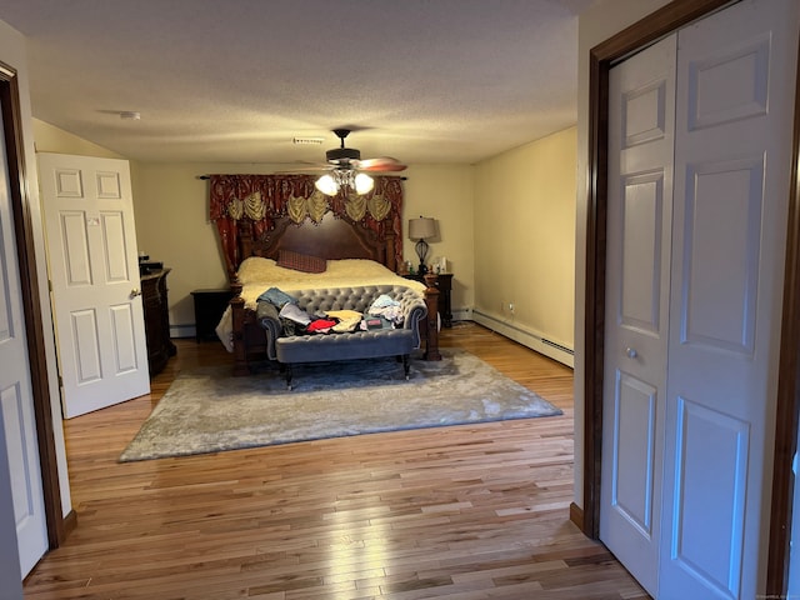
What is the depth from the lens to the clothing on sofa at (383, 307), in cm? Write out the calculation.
Edges: (369, 306), (403, 319)
Actual size across the line of sight ≈ 35.7 cm
Size in the image = √((403 - 369)² + (319 - 306)²) = 36 px
Focal length ≈ 530 px
Distance = focal length × actual size / size in the image = 530 × 35.7 / 36 = 525.6 cm
